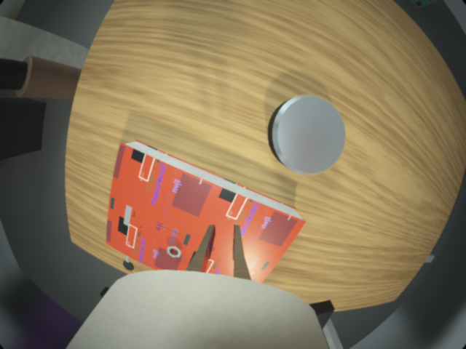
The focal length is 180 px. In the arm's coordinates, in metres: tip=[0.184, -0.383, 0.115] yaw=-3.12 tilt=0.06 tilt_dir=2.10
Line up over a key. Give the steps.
Key: at (128, 264)
Spot straight below the gripper: (226, 203)
Offset right in the image ≈ -0.174 m
Offset up in the image ≈ -0.137 m
Image right, in the arm's axes = (cos(yaw), sin(yaw)) = (cos(-3.12), sin(-3.12)) = (-1.000, -0.022)
Image up, in the arm's axes = (-sin(yaw), cos(yaw)) = (0.022, -1.000)
Move = offset right × image right + offset up × image up = -0.174 × (-1.000, -0.022) + (-0.137) × (0.022, -1.000) = (0.171, 0.141) m
Goal = tip + move = (0.184, -0.383) + (0.171, 0.141) = (0.355, -0.242) m
Length of the move = √(0.171² + 0.141²) = 0.222 m
Lined up already (within 0.02 m)? 0.222 ≥ 0.02, so no
